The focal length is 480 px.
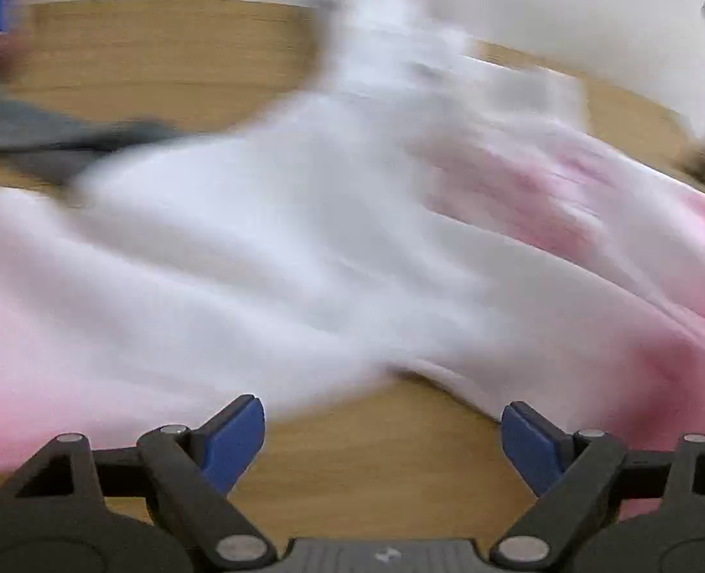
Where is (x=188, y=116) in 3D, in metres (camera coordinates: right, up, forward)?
(-0.144, 0.146, 0.384)

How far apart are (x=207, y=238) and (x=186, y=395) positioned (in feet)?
0.27

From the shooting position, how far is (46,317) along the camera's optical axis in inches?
8.35

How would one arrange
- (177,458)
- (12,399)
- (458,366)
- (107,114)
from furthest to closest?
(107,114) → (458,366) → (12,399) → (177,458)

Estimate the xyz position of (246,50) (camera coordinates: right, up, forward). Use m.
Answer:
(-0.127, 0.273, 0.506)

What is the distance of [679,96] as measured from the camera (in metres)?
0.95

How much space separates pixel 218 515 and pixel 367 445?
0.16 metres

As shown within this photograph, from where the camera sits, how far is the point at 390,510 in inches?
8.00

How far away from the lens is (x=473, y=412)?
0.824ft

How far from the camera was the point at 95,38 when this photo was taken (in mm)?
459

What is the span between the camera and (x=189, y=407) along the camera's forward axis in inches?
8.13

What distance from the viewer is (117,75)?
408 mm

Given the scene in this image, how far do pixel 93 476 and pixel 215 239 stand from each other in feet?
0.60

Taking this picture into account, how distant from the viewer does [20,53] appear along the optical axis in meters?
0.40

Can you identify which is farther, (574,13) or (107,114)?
(574,13)

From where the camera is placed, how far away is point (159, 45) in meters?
0.47

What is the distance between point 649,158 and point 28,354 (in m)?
0.82

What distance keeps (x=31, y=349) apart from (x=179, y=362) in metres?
0.08

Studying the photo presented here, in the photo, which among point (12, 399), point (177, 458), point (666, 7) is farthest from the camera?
point (666, 7)

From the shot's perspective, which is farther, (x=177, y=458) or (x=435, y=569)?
(x=177, y=458)

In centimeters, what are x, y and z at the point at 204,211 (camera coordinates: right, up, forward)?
(-8.2, 4.1, 25.6)

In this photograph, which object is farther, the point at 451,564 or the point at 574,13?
the point at 574,13

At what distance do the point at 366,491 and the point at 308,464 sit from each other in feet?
0.10
